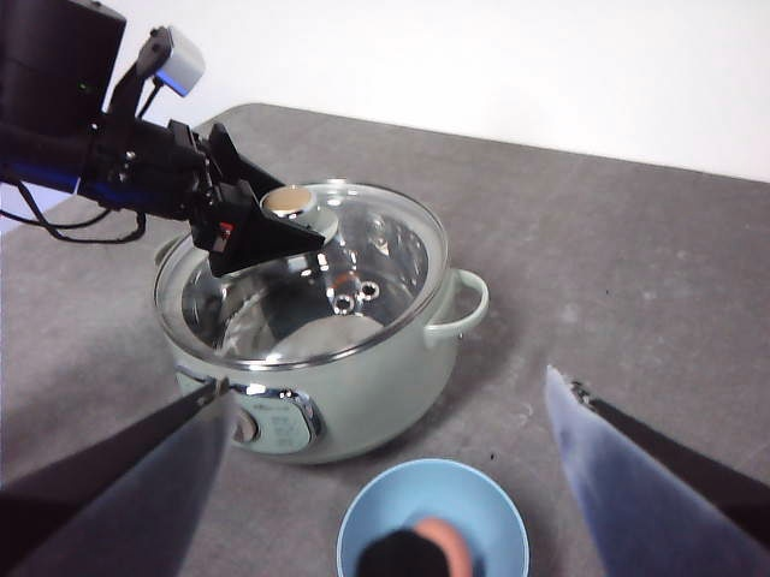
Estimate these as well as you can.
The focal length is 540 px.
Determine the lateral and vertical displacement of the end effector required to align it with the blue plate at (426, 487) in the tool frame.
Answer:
0.9 inches to the right; 8.0 inches down
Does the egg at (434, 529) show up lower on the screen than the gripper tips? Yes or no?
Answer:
Yes
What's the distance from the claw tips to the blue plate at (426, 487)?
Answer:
Approx. 11.2 inches
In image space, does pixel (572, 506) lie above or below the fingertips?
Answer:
Below
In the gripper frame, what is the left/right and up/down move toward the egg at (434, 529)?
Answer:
1.1 inches to the right; 8.8 inches down
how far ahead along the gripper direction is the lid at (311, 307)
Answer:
Approx. 15.3 inches
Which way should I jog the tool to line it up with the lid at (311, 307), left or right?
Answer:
Left
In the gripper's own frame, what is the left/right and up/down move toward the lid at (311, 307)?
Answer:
3.3 inches to the left; 5.7 inches down
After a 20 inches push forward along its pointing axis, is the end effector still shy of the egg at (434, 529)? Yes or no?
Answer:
No
